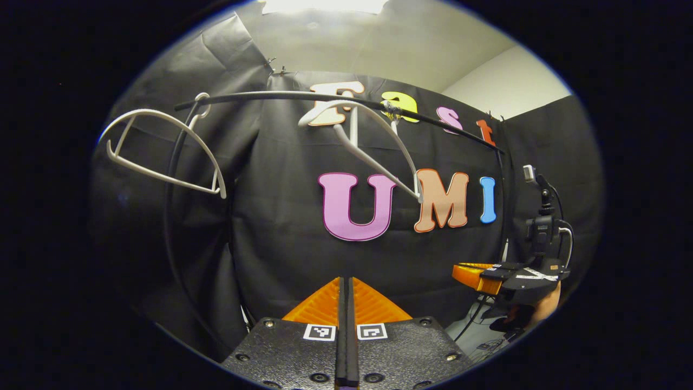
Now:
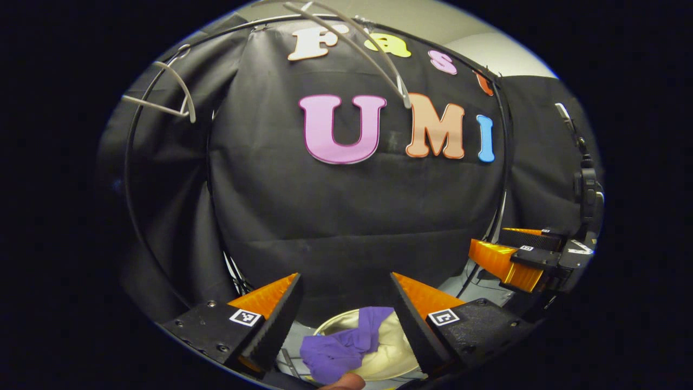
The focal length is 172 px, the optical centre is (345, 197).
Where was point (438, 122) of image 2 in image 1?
[444, 195]
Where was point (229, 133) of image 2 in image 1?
[252, 204]
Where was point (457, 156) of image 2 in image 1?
[460, 224]
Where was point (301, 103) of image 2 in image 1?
[320, 180]
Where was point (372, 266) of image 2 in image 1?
hidden
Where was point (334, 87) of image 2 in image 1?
[351, 163]
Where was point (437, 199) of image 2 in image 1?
[440, 264]
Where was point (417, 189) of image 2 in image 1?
[422, 258]
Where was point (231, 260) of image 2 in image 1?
[247, 312]
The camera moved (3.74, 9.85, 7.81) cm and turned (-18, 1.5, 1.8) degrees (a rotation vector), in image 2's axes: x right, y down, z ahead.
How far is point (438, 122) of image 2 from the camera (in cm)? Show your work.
Match in image 1: (444, 195)
Lens distortion: too large to triangulate
Depth by eye ~ 52.2 cm
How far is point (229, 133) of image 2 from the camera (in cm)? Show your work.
Match in image 1: (252, 204)
Lens distortion: too large to triangulate
Depth by eye ~ 42.7 cm
